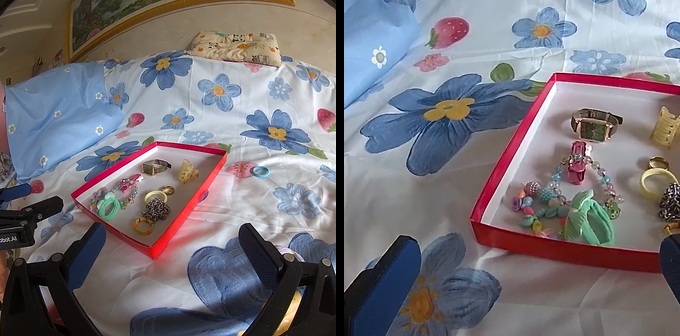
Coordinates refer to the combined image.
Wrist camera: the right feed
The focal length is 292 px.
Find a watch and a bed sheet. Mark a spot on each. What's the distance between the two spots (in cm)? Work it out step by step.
Watch: at (595, 123), depth ≈ 31.7 cm
Bed sheet: at (488, 28), depth ≈ 65.8 cm
Offset in the image plane ≈ 32.9 cm
Depth offset = 65.8 − 31.7 = 34.1 cm
Total distance = √(offset in the image plane² + depth offset²) = √(32.9² + 34.1²) = 47.4 cm
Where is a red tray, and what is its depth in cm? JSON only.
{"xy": [505, 156], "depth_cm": 26.8}
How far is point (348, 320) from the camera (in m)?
0.05
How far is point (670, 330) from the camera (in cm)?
14.6
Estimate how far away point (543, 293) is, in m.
0.18
